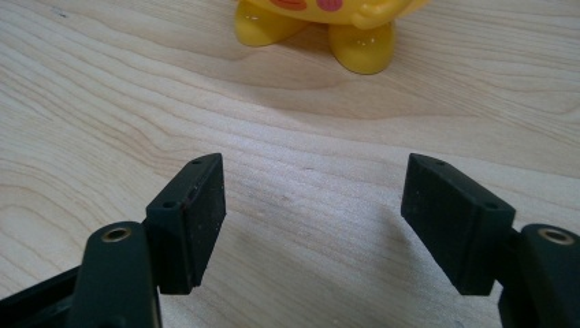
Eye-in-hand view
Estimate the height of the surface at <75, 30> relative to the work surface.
Its height is 0 millimetres.

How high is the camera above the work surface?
The camera is at 110 millimetres.

